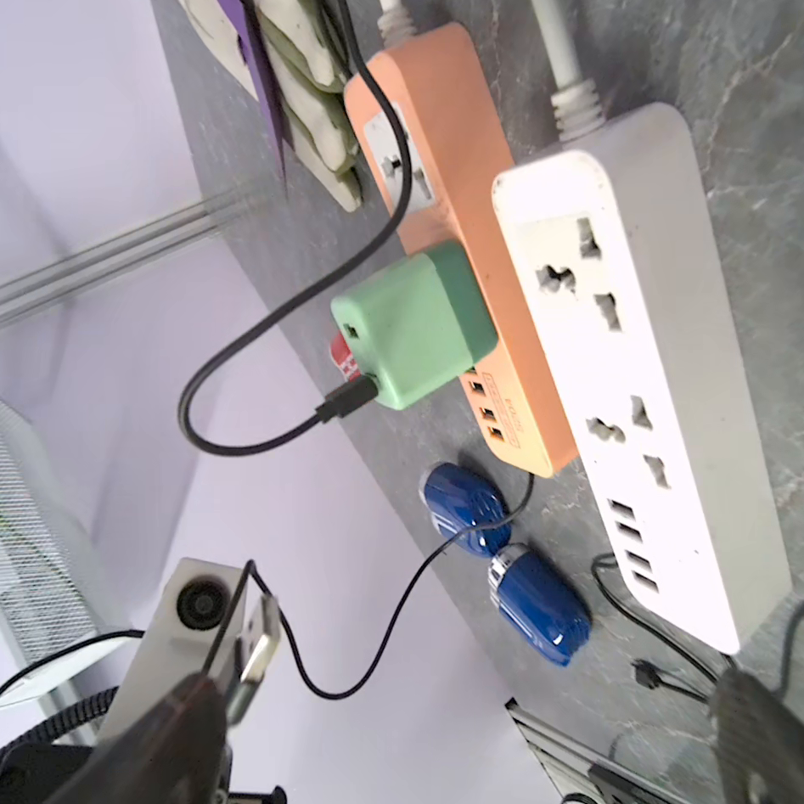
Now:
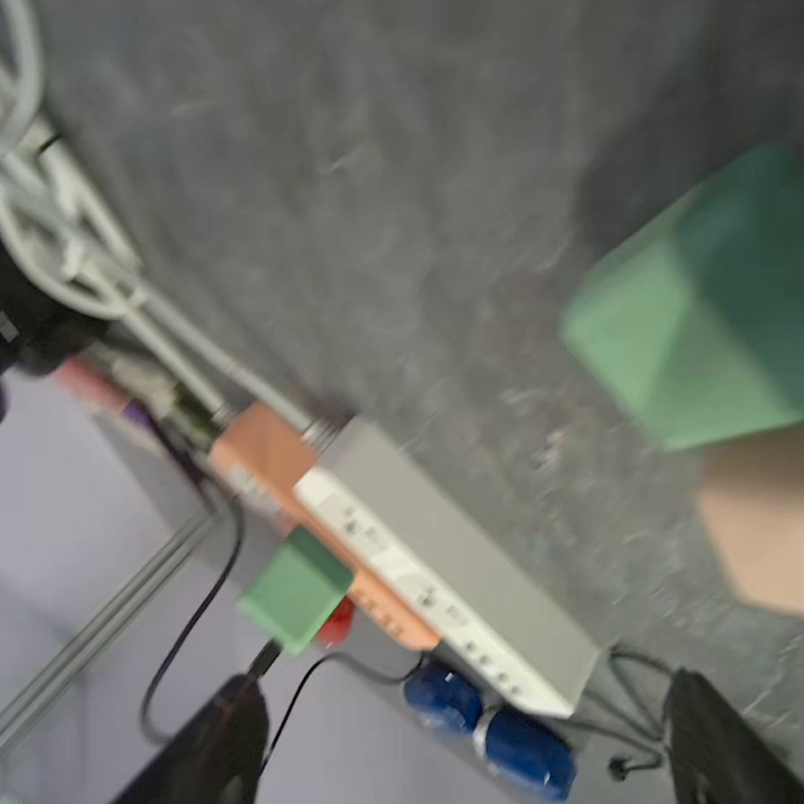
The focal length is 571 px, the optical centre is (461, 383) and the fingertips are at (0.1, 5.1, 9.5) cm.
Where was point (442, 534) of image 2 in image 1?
[709, 352]
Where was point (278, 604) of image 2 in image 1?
[398, 340]
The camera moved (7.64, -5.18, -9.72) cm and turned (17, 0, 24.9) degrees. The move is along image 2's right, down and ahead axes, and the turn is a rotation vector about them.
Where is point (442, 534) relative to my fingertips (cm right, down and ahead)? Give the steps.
In image 1: (709, 352)
Lens distortion: small
With the camera's turn undone = (709, 352) rotated by (-17, 0, -24.9) degrees = (709, 415)
Parallax in x = 709 - 442 = 267 px
Pixels from centre = 709 - 461 = 248 px
Depth = (focal length · move right - pixels from centre · move ahead) / parallax = (571 · 7.64 - 248 · (-9.72)) / 267 = (4362.44 - (-2410.56)) / 267 = 6773 / 267 = 25.4 cm
Right of the camera ≈ -0.9 cm
Down from the camera ≈ 6.3 cm
Offset = (right, down, depth) - fingertips = (-0.9, 6.3, 25.4) - (0.1, 5.1, 9.5) = (-1.0, 1.2, 15.9) cm
Between the fingers? no
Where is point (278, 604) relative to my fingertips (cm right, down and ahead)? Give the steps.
In image 1: (398, 340)
Lens distortion: small
With the camera's turn undone = (398, 340) rotated by (-17, 0, -24.9) degrees = (421, 538)
Parallax in x = 421 - 278 = 143 px
Pixels from centre = 421 - 461 = -40 px
Depth = (focal length · move right - pixels from centre · move ahead) / parallax = (571 · 7.64 - (-40) · (-9.72)) / 143 = (4362.44 - 388.8) / 143 = 3973.64 / 143 = 27.8 cm
Right of the camera ≈ -9.0 cm
Down from the camera ≈ 10.0 cm
Offset = (right, down, depth) - fingertips = (-9.0, 10.0, 27.8) - (0.1, 5.1, 9.5) = (-9.1, 4.9, 18.3) cm
Between the fingers? no
